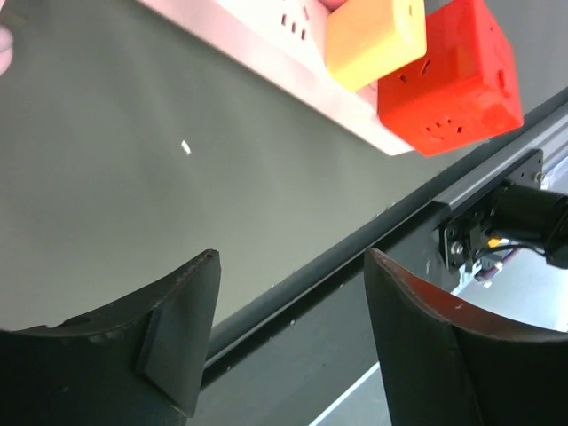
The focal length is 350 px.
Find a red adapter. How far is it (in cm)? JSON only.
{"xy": [454, 98], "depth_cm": 17.6}
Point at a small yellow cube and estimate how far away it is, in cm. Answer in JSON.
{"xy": [374, 35], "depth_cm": 15.8}
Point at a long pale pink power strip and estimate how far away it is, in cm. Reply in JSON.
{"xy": [275, 37], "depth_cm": 15.9}
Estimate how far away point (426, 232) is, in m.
0.342
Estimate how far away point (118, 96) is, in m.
0.164
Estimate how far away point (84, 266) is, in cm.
17.8
